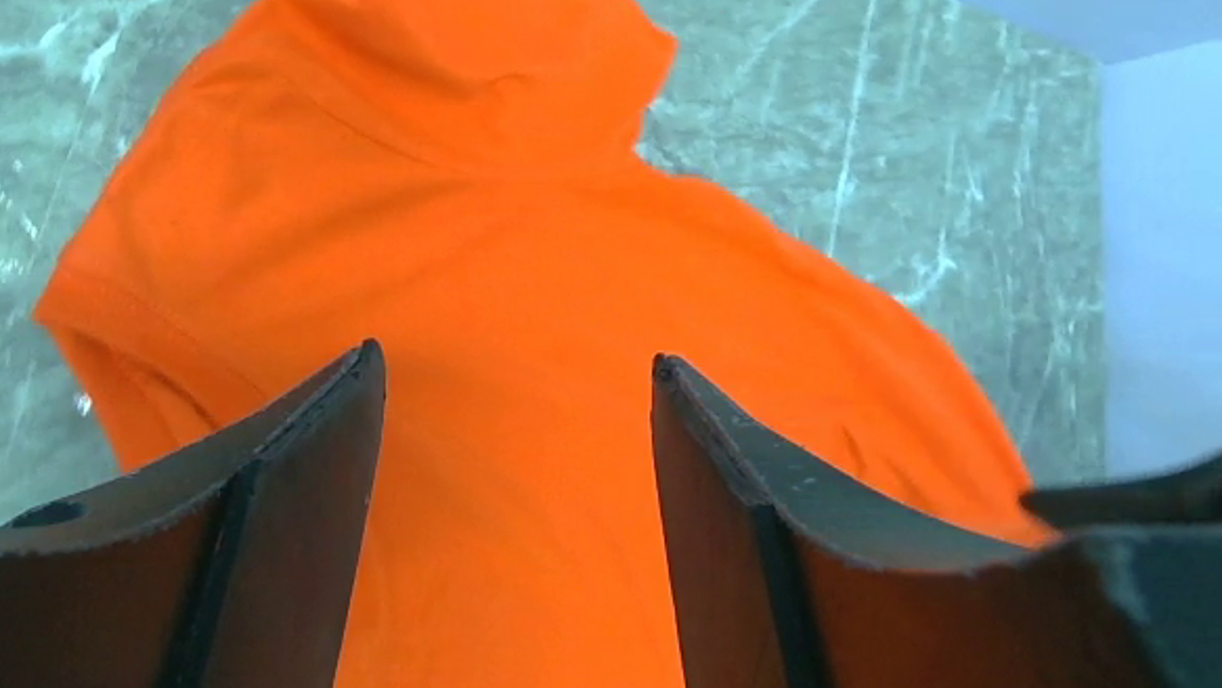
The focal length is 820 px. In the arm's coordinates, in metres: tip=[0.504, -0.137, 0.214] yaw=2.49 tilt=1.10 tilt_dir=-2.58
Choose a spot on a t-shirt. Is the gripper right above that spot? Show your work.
T-shirt: pixel (395, 160)
Going straight down, the gripper lands at: (247, 362)
Offset right in the image ≈ 0.056 m
Offset up in the image ≈ 0.084 m
Image right, in the arm's axes = (cos(yaw), sin(yaw)) = (cos(2.49), sin(2.49)) = (-0.795, 0.606)
Image up, in the arm's axes = (-sin(yaw), cos(yaw)) = (-0.606, -0.795)
Move = offset right × image right + offset up × image up = 0.056 × (-0.795, 0.606) + 0.084 × (-0.606, -0.795) = (-0.095, -0.033) m
Target = tip + move = (0.504, -0.137) + (-0.095, -0.033) = (0.409, -0.170) m
Distance to move = √((-0.095)² + (-0.033)²) = 0.101 m
Lined up (within 0.02 m)? 0.101 ≥ 0.02, so no
